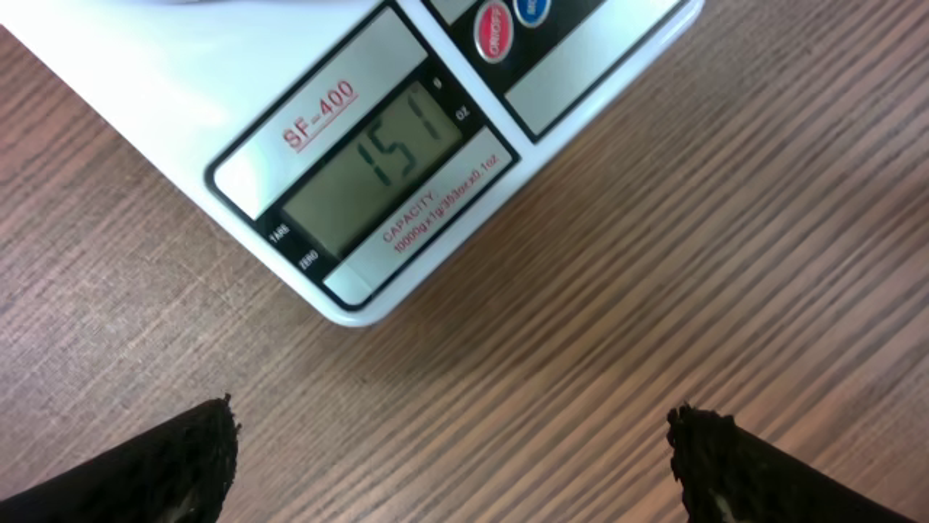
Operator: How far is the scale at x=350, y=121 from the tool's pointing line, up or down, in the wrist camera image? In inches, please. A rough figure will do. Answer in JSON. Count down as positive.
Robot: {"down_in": -2}
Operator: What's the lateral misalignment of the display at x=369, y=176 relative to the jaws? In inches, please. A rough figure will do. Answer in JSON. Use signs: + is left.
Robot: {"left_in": 1}
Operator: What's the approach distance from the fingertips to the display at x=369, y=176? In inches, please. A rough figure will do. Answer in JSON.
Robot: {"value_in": 2}
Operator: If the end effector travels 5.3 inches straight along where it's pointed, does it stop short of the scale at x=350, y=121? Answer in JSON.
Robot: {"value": false}
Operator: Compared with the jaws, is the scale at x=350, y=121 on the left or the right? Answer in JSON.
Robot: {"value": "left"}
